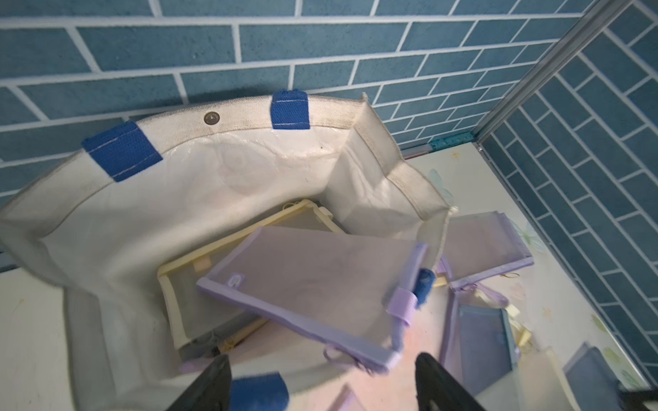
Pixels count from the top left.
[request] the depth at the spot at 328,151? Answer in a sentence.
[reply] That's 11.5 inches.
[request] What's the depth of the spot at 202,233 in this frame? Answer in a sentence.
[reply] The camera is 12.2 inches from the spot at 202,233.
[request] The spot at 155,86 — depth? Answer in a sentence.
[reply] It's roughly 9.6 inches from the lens.
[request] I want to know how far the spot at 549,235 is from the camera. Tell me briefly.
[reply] 24.1 inches, roughly.
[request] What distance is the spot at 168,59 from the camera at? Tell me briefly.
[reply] 9.1 inches from the camera.
